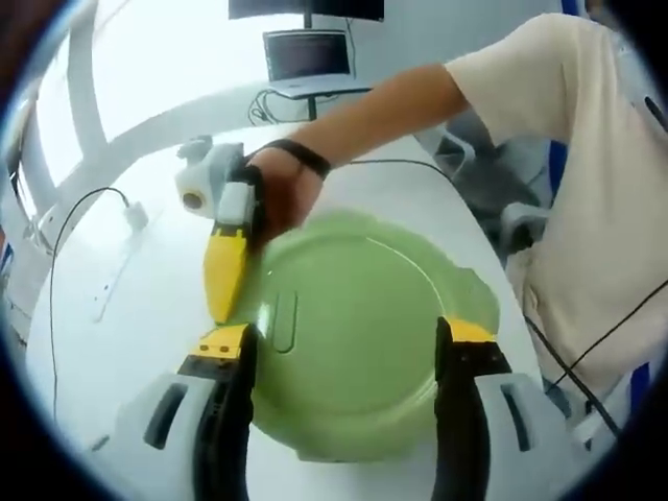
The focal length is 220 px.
Q: What distance separates the surface at column 456, row 293 from the camera? (Unit: cm) Say it as you would aloud.
A: Thirteen centimetres.
Q: Is there a monitor in this image? Return a boolean.
A: True
Q: Estimate the distance that separates the surface at column 257, row 183 and the round pale green lid at column 355, row 282. (Unit: cm) Say it as you would aloud.
A: Eleven centimetres.
